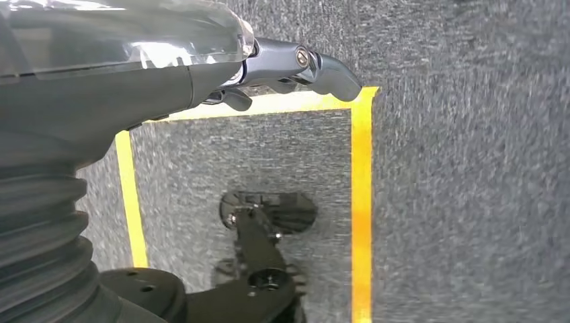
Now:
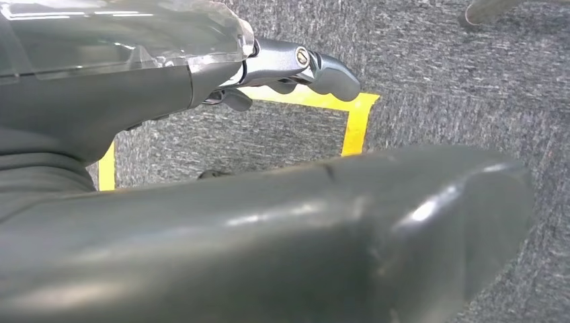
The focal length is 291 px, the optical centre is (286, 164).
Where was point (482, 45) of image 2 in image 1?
[477, 13]
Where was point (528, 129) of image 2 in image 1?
[552, 90]
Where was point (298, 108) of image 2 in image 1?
[300, 115]
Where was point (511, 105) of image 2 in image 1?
[525, 69]
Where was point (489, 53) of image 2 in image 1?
[486, 19]
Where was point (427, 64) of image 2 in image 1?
[422, 45]
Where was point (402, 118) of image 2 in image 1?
[407, 104]
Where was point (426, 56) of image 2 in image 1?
[419, 37]
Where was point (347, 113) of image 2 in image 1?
[349, 110]
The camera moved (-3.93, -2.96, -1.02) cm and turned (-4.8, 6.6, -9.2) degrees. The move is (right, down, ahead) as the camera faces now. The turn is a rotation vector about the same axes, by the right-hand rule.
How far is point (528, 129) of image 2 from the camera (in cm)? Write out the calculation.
Same point in image 1: (552, 90)
Lens distortion: small
With the camera's turn undone = (552, 90) rotated by (4.8, -6.6, 9.2) degrees = (509, 110)
Disparity in x = 509 - 528 = -19 px
Pixels from centre = 509 - 286 = 223 px
Depth = (focal length * move right - pixels from centre * move ahead) / disparity = (291 * (-3.93) - 223 * (-1.02)) / (-19) = (-1143.63 - (-227.46)) / (-19) = -916.17 / (-19) = 48.2 cm
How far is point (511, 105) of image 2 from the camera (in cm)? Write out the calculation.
Same point in image 1: (525, 69)
Lens distortion: small
With the camera's turn undone = (525, 69) rotated by (4.8, -6.6, 9.2) degrees = (491, 86)
Disparity in x = 491 - 511 = -20 px
Pixels from centre = 491 - 286 = 205 px
Depth = (focal length * move right - pixels from centre * move ahead) / disparity = (291 * (-3.93) - 205 * (-1.02)) / (-20) = (-1143.63 - (-209.1)) / (-20) = -934.53 / (-20) = 46.7 cm
